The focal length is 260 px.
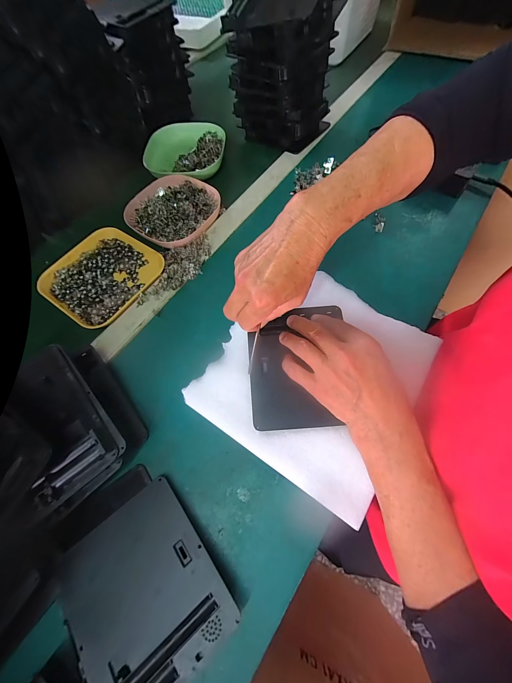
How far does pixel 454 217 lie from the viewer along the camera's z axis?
1.299 ft

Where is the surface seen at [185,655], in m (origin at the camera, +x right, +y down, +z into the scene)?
(-0.053, 0.238, 0.196)

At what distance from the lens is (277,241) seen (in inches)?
9.02

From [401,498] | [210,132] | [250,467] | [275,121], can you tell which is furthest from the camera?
[210,132]

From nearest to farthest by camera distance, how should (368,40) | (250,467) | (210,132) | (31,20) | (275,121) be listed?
1. (250,467)
2. (31,20)
3. (275,121)
4. (210,132)
5. (368,40)

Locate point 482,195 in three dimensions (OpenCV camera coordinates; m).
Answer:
(0.357, -0.230, 0.408)

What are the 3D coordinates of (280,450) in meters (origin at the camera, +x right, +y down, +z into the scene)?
(0.024, 0.110, 0.262)

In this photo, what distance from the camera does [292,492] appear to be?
25.4cm

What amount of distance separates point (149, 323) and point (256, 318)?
0.171m

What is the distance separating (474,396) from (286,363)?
0.504ft

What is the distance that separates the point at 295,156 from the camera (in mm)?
473

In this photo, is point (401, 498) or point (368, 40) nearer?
point (401, 498)

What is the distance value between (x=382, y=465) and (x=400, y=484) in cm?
1.8

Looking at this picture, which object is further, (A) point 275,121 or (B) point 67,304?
(A) point 275,121

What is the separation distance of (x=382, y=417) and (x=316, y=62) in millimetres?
533

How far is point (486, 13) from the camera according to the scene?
598 mm

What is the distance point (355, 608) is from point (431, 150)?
28.61 inches

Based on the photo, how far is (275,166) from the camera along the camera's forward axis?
0.460 metres

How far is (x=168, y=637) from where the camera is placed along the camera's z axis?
205mm

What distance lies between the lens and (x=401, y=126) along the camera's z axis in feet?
0.725

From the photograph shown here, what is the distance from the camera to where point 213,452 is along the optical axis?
27.4 cm

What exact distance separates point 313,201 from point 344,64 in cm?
70.0

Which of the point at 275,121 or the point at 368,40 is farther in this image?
the point at 368,40
